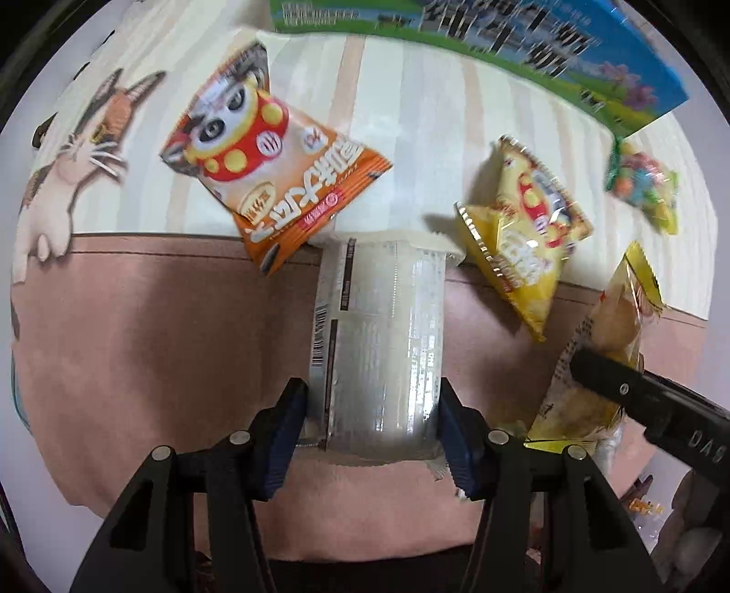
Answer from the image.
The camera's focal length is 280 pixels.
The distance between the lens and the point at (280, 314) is 0.169m.
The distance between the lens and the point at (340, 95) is 0.135m.
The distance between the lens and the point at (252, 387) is 0.168m.
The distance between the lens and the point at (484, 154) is 0.149m.
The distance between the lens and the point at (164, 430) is 0.164m.
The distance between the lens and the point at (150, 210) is 0.150m.
